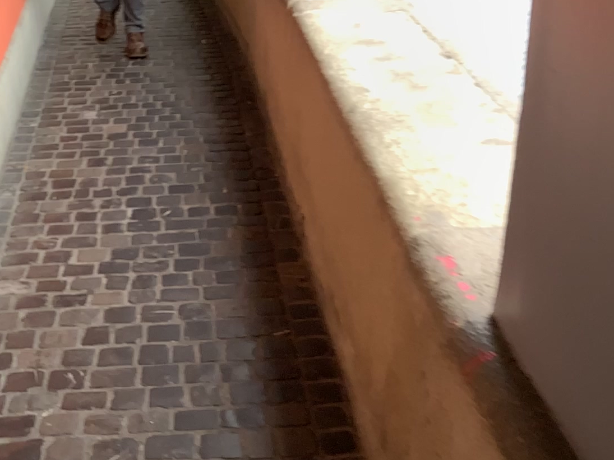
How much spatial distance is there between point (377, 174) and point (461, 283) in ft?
1.51

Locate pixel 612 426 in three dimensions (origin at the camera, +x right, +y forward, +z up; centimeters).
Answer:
(32, 99, -21)

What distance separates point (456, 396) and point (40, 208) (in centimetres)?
226

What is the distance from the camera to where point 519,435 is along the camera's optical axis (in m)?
1.14

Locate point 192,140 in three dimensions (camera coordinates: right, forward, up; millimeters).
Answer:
(-483, 3766, 375)

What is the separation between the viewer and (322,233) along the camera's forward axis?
2.39 m

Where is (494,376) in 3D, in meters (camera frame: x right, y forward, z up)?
(0.25, 1.24, -0.20)

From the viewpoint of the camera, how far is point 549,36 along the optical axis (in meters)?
1.11

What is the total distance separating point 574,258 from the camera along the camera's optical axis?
1.07m

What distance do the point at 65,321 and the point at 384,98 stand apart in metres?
1.09

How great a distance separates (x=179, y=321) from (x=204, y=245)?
467 millimetres

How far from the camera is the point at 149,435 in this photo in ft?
6.81

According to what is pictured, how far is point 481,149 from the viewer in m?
1.96

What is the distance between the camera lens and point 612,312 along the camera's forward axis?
0.98 m

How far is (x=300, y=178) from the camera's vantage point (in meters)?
2.80

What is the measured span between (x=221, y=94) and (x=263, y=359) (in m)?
2.16

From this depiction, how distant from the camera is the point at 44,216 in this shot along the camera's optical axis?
3.13 meters
